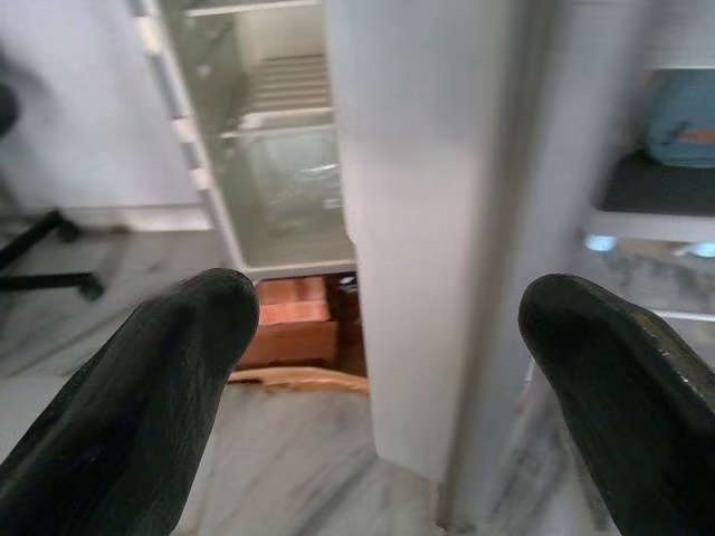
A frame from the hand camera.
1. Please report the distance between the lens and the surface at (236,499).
Around 77.6cm.
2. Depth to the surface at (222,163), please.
Around 70.6cm.
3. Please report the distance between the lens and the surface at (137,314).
Around 7.5cm.
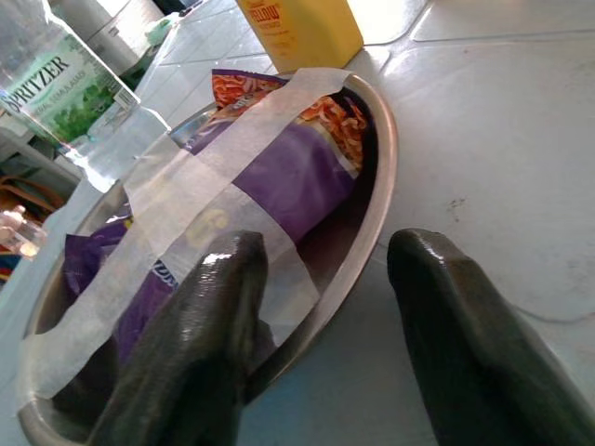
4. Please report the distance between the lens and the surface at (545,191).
Around 10.4cm.
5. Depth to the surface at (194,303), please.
Around 6.5cm.
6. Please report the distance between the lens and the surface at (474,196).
Around 11.6cm.
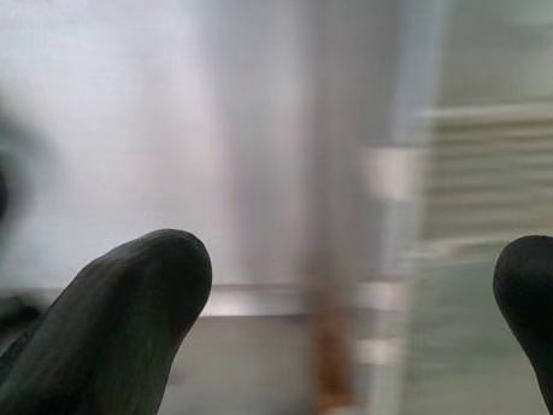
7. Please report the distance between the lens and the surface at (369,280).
Around 42.8cm.
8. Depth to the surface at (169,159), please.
Around 86.0cm.
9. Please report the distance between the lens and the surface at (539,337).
Around 8.2cm.
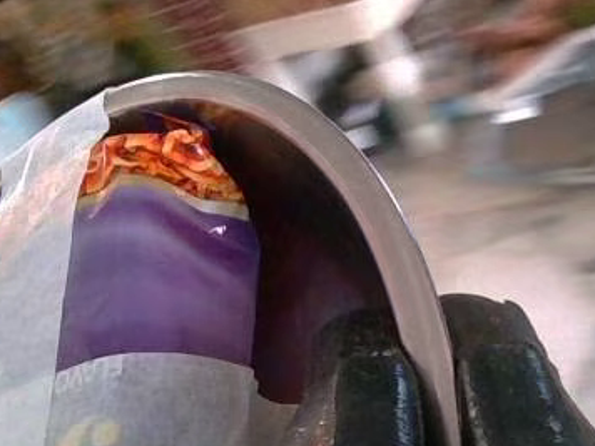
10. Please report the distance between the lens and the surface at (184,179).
Around 12.3cm.
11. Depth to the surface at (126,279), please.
Around 10.8cm.
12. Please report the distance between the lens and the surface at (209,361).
Around 10.4cm.
